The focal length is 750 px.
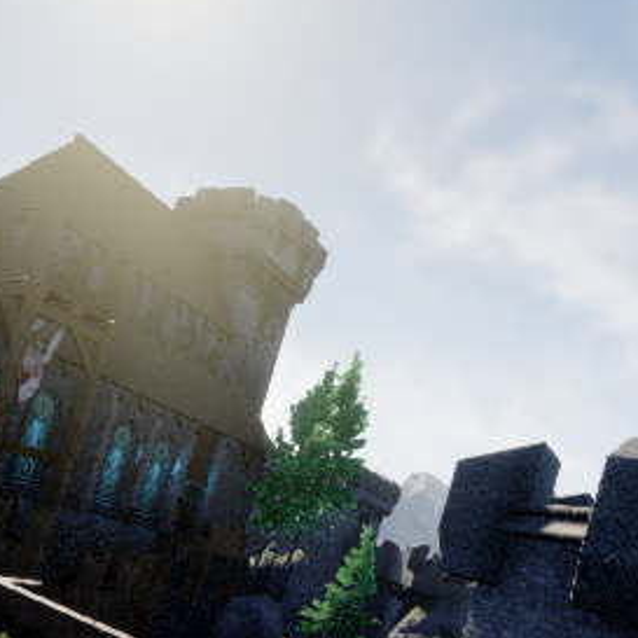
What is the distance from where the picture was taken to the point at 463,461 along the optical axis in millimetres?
12152

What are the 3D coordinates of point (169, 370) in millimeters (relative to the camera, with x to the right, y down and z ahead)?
(-7538, 2645, 36827)

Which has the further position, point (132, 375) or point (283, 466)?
point (283, 466)

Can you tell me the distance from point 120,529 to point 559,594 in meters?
26.7

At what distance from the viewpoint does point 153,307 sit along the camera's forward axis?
38.6 meters

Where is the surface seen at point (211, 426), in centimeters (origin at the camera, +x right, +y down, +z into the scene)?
(-566, 563, 3807)

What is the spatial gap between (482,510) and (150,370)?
25.7 m

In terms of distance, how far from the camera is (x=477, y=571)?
11352mm

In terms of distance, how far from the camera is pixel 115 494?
33.0 metres

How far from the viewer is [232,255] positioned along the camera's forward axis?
4635 centimetres

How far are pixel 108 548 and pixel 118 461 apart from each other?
158 inches

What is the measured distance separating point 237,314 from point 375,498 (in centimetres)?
3431

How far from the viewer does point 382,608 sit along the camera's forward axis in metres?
63.4

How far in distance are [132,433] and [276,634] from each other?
13.2 m

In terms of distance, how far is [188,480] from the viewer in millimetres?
37399

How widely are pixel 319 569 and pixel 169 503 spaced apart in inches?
1343

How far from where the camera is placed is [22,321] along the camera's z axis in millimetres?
19795

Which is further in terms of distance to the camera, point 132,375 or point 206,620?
point 206,620

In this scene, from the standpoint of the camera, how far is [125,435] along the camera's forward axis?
33.3 meters

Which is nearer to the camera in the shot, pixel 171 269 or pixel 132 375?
pixel 132 375

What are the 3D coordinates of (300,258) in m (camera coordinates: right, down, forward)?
(-1.54, -3.40, 49.82)

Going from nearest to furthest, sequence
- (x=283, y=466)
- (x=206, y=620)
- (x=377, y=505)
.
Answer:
(x=206, y=620)
(x=283, y=466)
(x=377, y=505)

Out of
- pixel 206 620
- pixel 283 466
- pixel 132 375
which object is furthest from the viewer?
pixel 283 466
